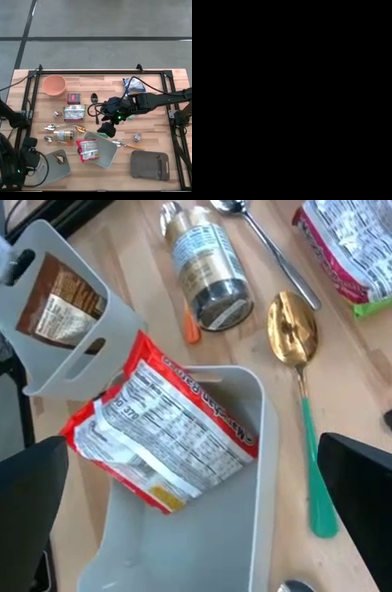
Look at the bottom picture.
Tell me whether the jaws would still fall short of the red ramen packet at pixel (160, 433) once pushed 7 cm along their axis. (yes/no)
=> yes
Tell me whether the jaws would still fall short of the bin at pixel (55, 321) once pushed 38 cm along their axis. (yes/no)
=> no
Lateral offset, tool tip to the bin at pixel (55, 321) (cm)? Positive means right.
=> -11.8
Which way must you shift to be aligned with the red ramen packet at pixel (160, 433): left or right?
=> left
